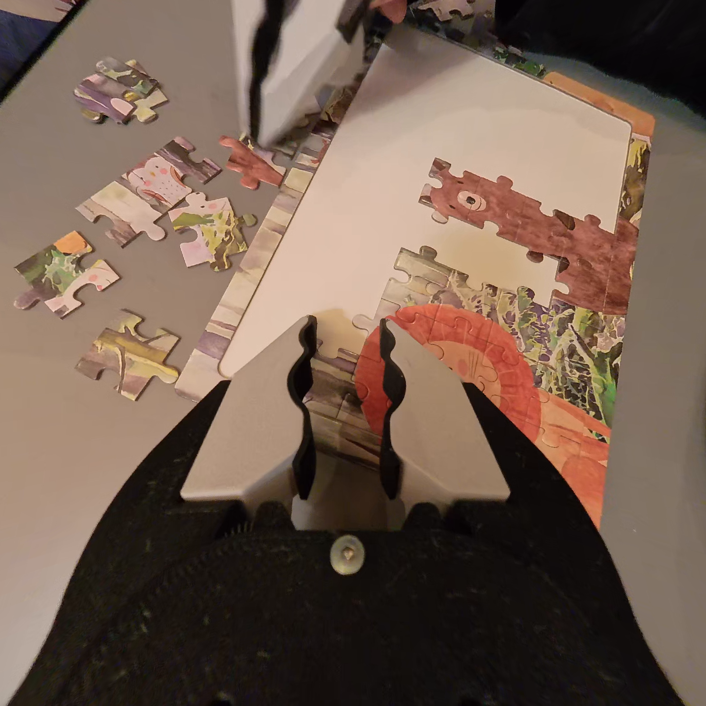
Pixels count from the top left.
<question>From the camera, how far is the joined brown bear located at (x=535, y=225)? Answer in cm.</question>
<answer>18.5 centimeters.</answer>
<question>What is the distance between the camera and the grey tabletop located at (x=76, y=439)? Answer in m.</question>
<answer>0.128 meters.</answer>
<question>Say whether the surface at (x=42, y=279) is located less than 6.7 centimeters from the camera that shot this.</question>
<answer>No.</answer>
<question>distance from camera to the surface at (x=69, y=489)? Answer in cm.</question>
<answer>12.4 centimeters.</answer>
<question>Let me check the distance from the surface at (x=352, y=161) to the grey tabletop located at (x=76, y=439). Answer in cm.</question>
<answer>20.0 centimeters.</answer>
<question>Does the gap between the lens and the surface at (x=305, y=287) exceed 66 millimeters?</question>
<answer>Yes.</answer>
